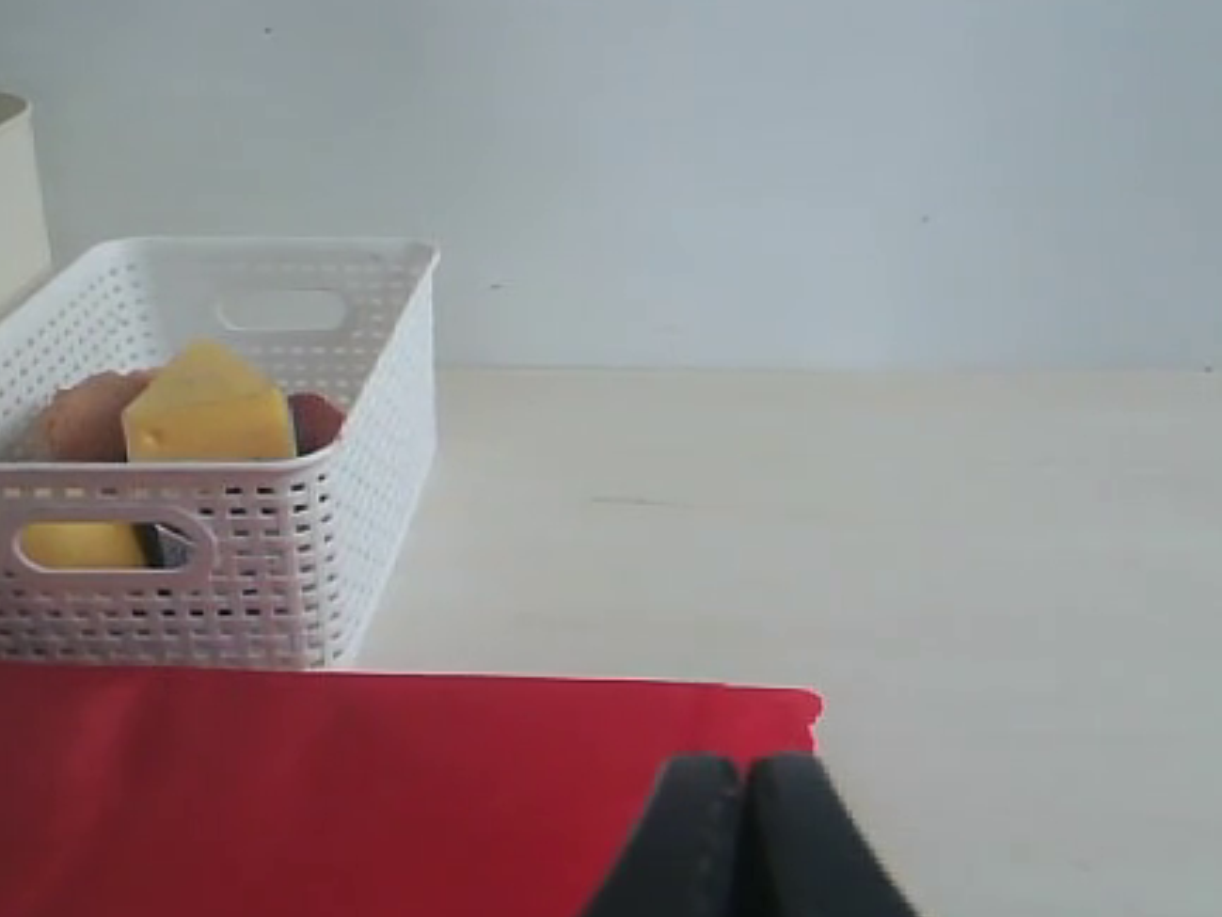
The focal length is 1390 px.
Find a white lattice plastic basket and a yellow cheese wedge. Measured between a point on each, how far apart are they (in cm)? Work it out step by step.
White lattice plastic basket: pixel (277, 582), depth ≈ 44.2 cm
Yellow cheese wedge: pixel (210, 404), depth ≈ 46.7 cm
Offset across the image ≈ 6.5 cm
Depth offset = 46.7 − 44.2 = 2.5 cm
Total distance = √(offset across the image² + depth offset²) = √(6.5² + 2.5²) = 7.0 cm
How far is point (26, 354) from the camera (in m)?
0.528
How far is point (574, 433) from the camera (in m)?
0.640
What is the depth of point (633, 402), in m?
0.670
